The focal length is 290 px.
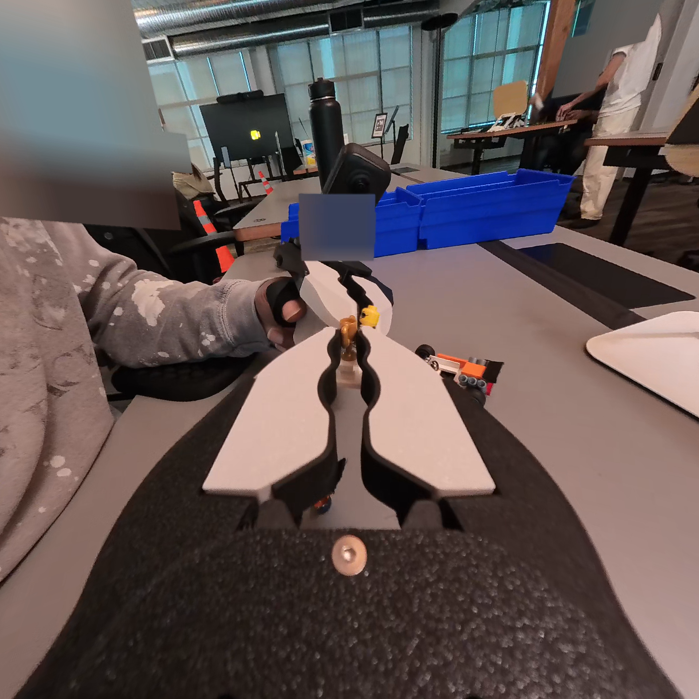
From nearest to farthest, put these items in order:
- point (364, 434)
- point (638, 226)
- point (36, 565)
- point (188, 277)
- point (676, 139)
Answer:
point (364, 434)
point (36, 565)
point (676, 139)
point (188, 277)
point (638, 226)

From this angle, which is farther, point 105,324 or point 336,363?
point 105,324

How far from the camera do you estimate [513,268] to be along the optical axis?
50.3cm

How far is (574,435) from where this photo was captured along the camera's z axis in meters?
0.232

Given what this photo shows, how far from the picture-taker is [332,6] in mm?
4521

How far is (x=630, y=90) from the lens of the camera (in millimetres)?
2095

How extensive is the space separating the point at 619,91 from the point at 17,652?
11.548 ft

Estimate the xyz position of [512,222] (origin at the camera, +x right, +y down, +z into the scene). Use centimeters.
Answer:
(33.3, -25.9, 60.0)

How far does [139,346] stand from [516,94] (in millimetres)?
3544

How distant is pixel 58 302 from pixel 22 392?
3.67 inches

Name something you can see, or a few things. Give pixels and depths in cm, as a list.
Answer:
- small gold trophy [348,328]: 13.7 cm
- white tray [650,351]: 29.2 cm

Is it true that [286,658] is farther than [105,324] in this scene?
No

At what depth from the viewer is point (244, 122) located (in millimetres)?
4846

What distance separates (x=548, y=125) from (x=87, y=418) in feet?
11.728

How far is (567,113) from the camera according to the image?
8.366 ft

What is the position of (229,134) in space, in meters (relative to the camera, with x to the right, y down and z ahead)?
(-1.989, -3.565, 4.863)

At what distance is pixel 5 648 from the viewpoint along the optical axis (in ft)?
0.552

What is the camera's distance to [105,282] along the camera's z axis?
330 mm
